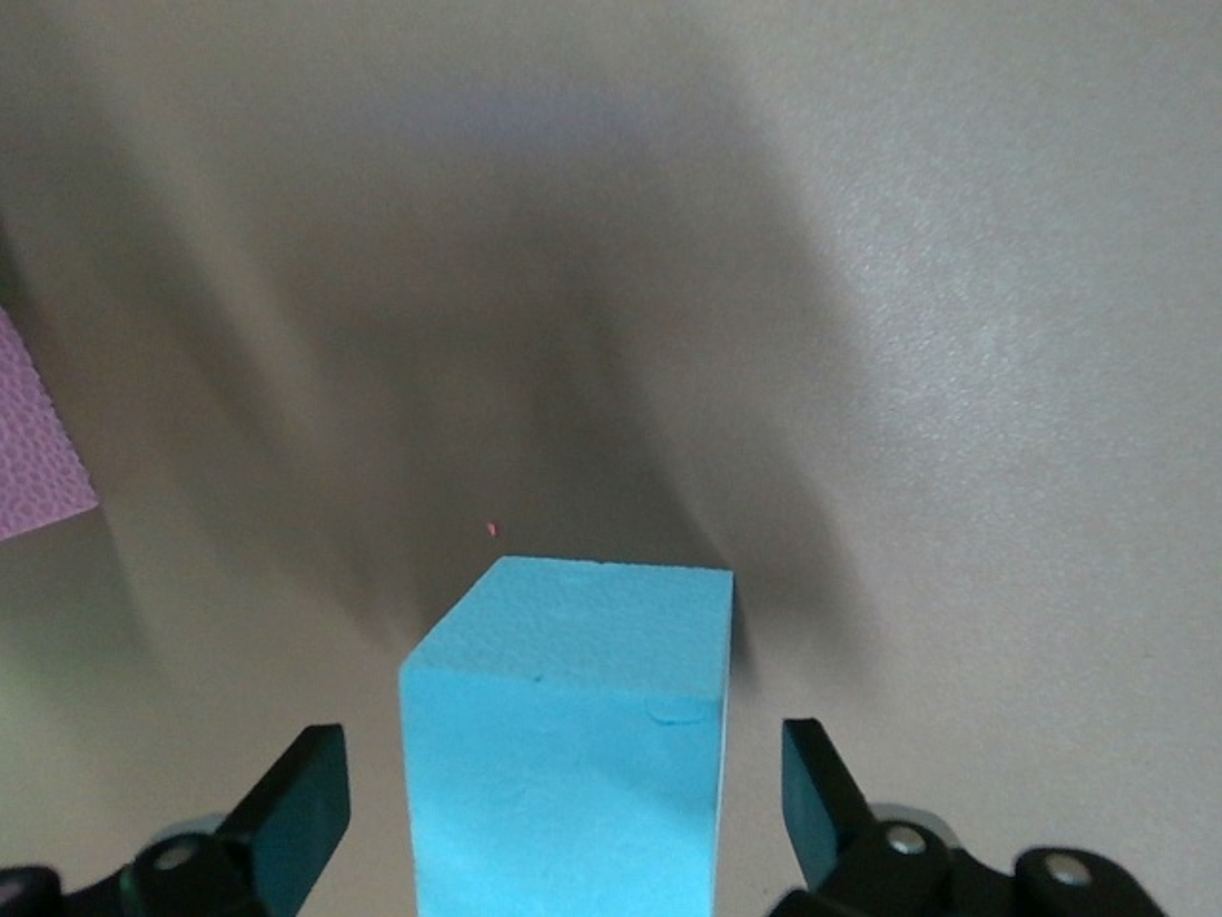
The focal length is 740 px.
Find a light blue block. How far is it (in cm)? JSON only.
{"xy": [562, 698], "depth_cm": 12.2}
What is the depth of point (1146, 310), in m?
0.15
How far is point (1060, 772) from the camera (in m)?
0.17
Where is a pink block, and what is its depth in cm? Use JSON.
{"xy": [44, 482], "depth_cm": 19.1}
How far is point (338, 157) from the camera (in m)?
0.17
